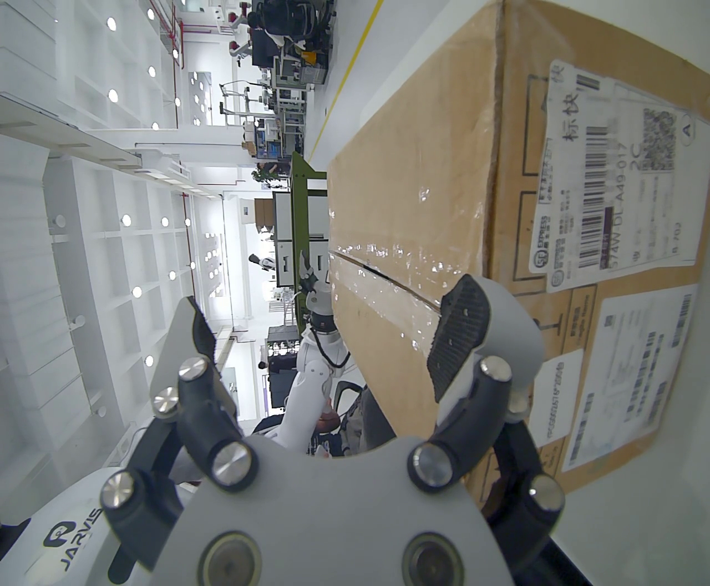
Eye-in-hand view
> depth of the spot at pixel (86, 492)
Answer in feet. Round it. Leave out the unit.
1
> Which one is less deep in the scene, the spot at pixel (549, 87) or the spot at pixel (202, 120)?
spot at pixel (549, 87)
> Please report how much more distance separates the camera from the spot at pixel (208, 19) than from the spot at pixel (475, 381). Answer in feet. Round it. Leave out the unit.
17
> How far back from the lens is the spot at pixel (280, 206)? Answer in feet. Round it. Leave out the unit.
6
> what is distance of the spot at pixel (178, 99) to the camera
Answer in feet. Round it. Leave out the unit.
19
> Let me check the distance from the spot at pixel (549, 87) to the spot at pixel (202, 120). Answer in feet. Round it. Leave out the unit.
25
